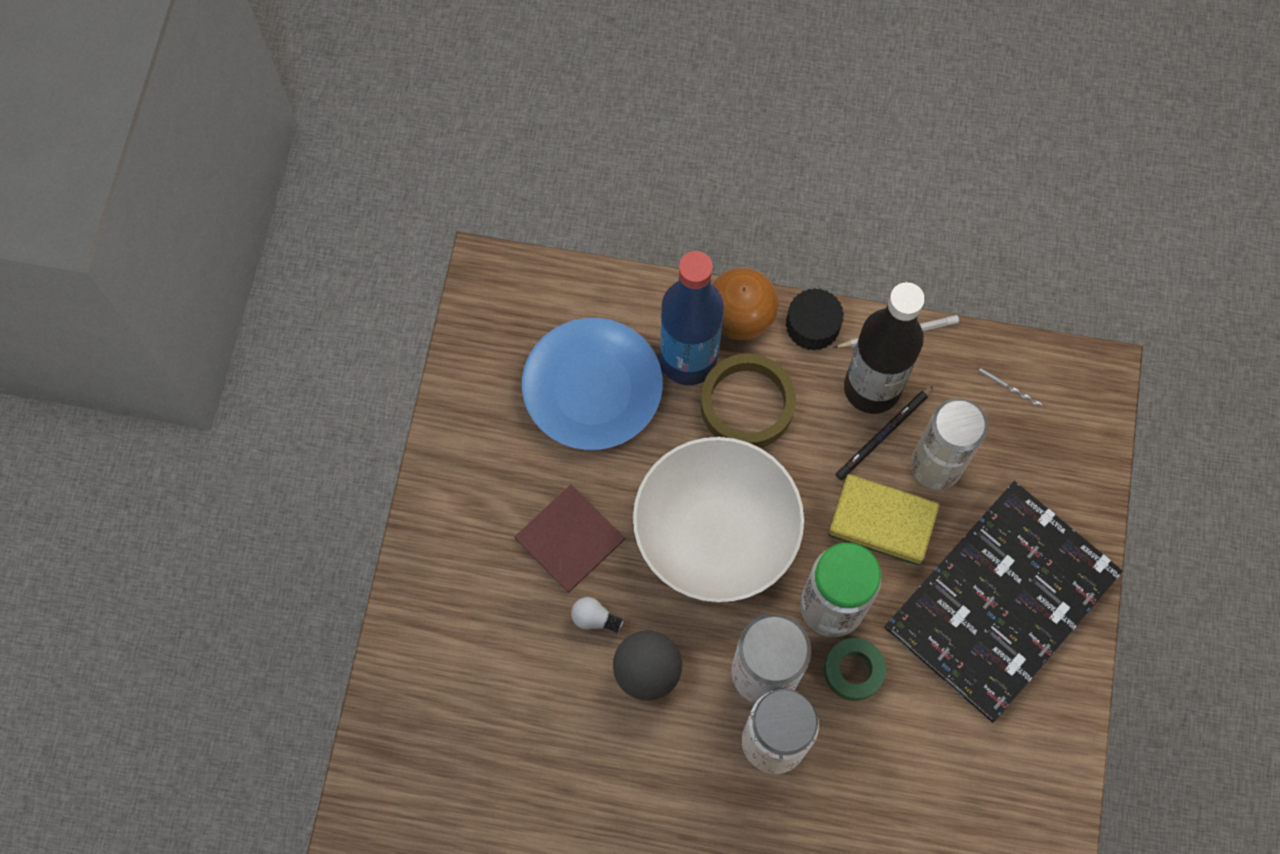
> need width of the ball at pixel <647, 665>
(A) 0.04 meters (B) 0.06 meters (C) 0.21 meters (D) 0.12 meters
B
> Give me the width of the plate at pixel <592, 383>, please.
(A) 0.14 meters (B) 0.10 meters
A
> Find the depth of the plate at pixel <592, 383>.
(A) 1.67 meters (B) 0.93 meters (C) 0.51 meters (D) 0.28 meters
A
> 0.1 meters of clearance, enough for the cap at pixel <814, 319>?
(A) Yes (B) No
A
